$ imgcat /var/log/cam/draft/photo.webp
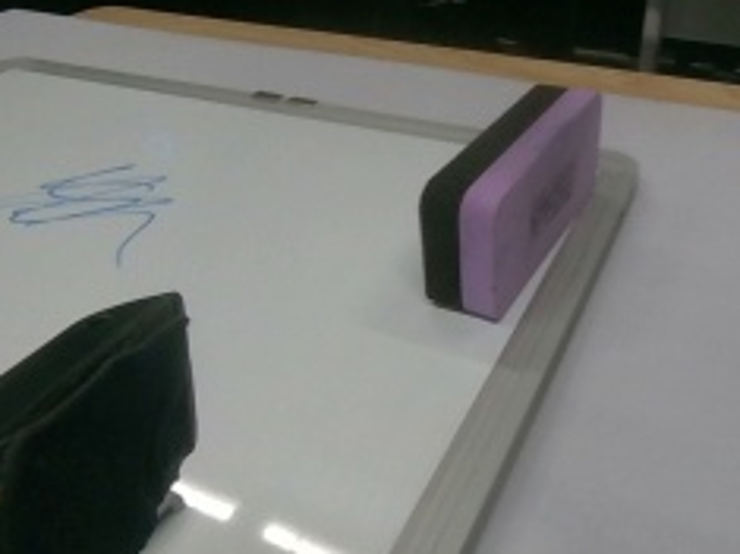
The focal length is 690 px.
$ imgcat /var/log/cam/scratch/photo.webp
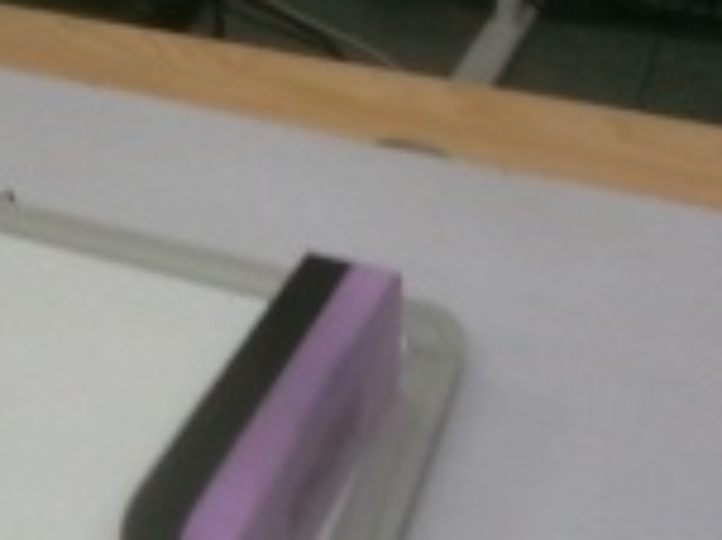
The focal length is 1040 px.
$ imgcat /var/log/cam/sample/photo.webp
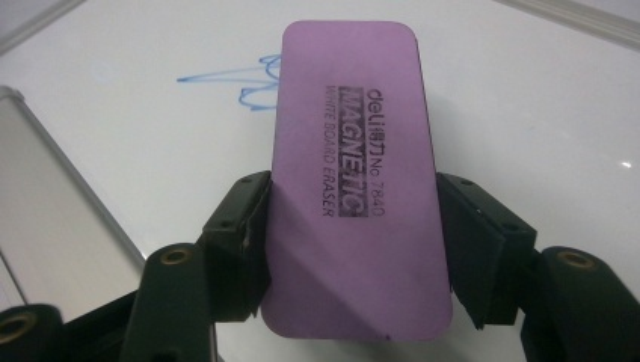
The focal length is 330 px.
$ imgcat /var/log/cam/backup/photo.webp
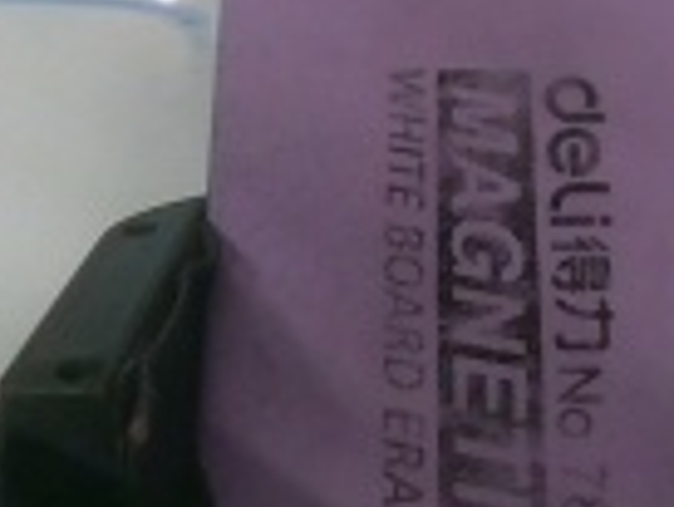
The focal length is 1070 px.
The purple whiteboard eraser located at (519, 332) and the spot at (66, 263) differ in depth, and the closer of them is the purple whiteboard eraser located at (519, 332).
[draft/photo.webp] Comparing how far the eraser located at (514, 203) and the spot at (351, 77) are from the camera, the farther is the spot at (351, 77).
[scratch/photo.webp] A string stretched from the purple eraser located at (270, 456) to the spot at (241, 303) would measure 120mm.
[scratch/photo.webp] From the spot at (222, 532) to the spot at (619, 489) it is 136mm.
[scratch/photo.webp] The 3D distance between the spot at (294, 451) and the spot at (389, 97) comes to 297mm.
